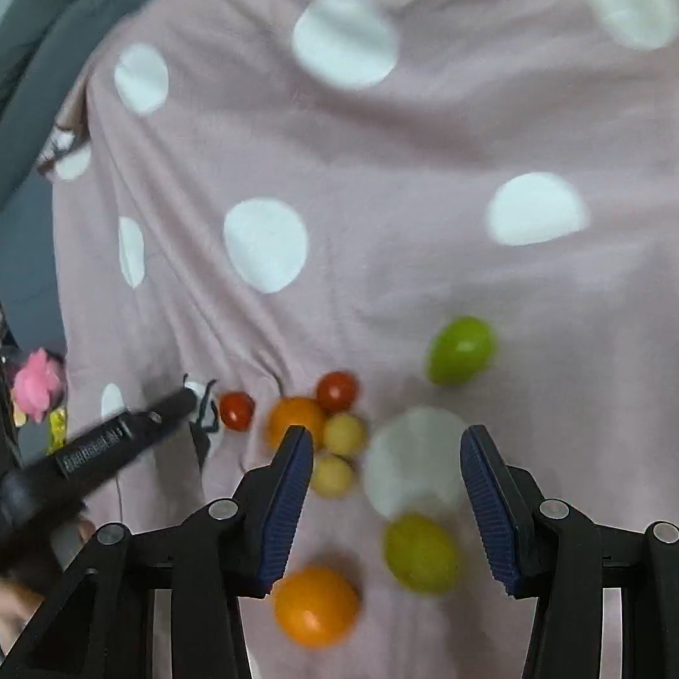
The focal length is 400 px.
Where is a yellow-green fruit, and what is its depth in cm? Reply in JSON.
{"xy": [420, 553], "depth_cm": 15.9}
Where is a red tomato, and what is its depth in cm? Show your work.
Position in the image: (337, 390)
Edges: (315, 397), (359, 386)
Apparent span = sqrt((359 - 315)^2 + (397 - 386)^2) = 45 px
Actual span ≈ 3.0 cm
Depth = focal length * actual span / apparent span = 400 * 3.0 / 45 = 26.7 cm
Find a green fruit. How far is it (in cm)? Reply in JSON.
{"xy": [462, 350], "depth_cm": 21.6}
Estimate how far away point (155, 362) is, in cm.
31.9
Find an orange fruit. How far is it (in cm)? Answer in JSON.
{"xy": [316, 605], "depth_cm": 15.6}
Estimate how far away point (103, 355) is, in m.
0.360
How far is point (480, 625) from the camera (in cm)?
14.6
